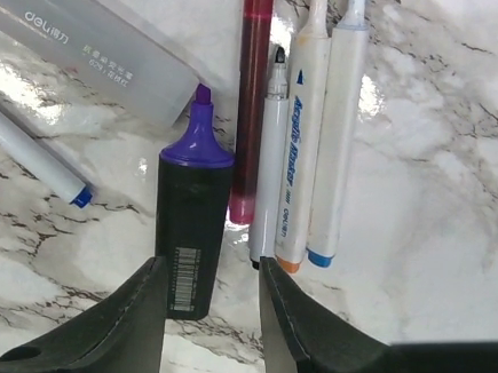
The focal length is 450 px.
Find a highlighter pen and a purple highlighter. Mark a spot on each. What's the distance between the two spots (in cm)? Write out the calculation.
Highlighter pen: pixel (350, 33), depth ~ 14.7 cm
Purple highlighter: pixel (196, 166), depth ~ 15.8 cm
Gap across the image ~ 6.7 cm
Depth gap = 15.8 - 14.7 = 1.1 cm
Distance = sqrt(gap across the image**2 + depth gap**2) = sqrt(6.7**2 + 1.1**2) = 6.8 cm
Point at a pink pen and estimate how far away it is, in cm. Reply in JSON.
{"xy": [244, 177], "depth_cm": 16.9}
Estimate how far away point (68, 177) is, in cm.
16.8
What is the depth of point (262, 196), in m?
0.172
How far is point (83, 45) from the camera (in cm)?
14.0
